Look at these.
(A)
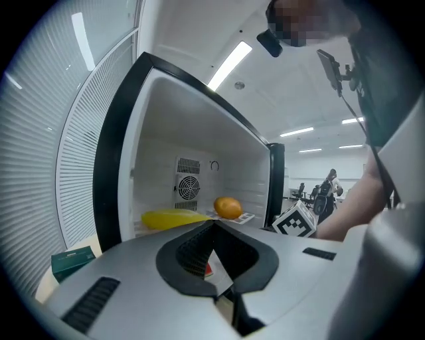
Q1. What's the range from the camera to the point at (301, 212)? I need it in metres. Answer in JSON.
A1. {"answer_m": 0.148}

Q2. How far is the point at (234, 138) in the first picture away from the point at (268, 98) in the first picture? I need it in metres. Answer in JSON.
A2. {"answer_m": 3.122}

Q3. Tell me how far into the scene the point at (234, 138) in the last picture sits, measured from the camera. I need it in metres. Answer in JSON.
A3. {"answer_m": 0.248}

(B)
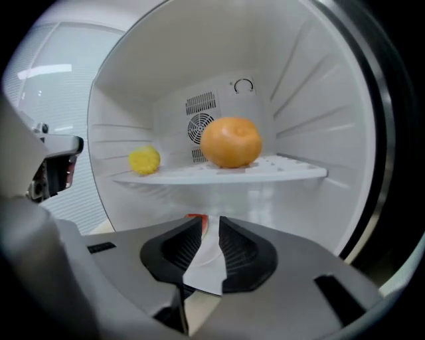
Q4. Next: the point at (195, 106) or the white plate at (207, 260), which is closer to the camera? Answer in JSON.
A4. {"answer": "white plate at (207, 260)"}

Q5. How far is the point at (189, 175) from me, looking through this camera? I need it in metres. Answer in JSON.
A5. {"answer_m": 0.109}

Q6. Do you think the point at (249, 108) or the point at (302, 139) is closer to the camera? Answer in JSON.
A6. {"answer": "point at (302, 139)"}

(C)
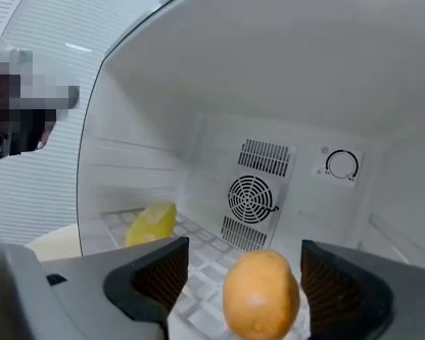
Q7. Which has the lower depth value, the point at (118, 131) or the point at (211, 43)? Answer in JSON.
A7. {"answer": "point at (211, 43)"}

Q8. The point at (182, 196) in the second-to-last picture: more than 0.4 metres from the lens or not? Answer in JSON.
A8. {"answer": false}

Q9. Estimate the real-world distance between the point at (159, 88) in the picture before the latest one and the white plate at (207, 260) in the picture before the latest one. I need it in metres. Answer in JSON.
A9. {"answer_m": 0.440}

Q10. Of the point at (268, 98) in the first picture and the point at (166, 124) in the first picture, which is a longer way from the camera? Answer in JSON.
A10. {"answer": "point at (268, 98) in the first picture"}

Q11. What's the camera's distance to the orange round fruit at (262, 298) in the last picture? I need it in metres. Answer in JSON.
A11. {"answer_m": 0.094}

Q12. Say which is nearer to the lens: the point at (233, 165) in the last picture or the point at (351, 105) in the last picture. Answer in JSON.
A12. {"answer": "point at (351, 105) in the last picture"}

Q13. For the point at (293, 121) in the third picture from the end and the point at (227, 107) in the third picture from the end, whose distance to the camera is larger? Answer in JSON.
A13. {"answer": "point at (293, 121) in the third picture from the end"}

